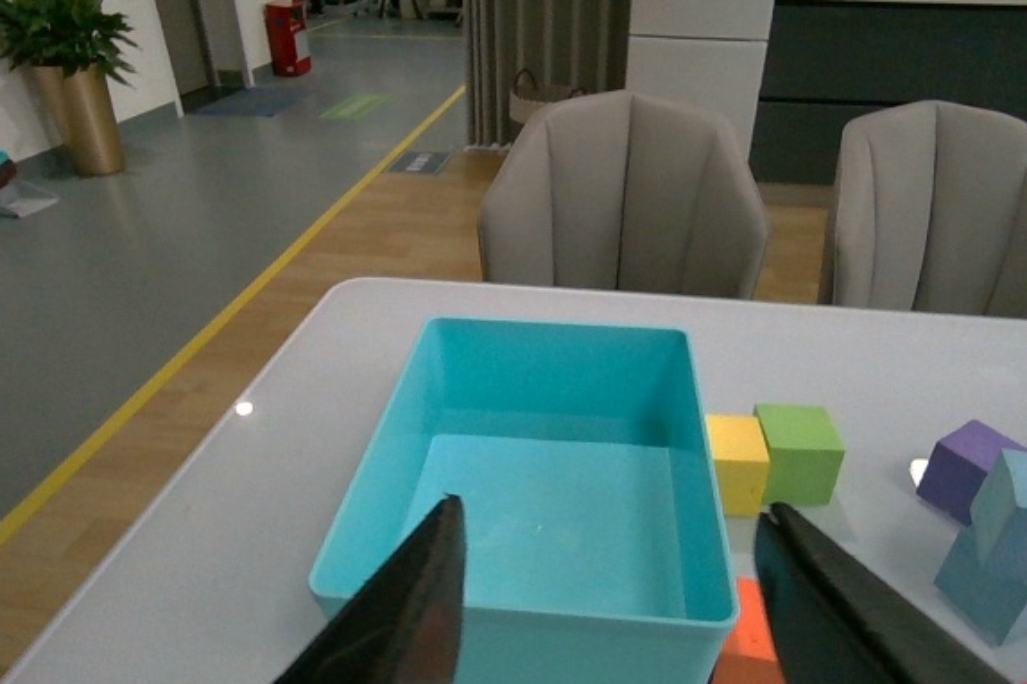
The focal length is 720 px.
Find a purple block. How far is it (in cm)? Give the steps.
Position in the image: (963, 457)
Endpoints: (934, 504), (998, 431)
Size in pixels = √((998 − 934)² + (504 − 431)²) = 97 px
Actual size ≈ 7.9 cm
Distance = focal length × actual size / size in pixels = 720 × 7.9 / 97 = 58.6 cm
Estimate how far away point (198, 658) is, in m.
0.482
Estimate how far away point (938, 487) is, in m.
0.588
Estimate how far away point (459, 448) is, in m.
0.667
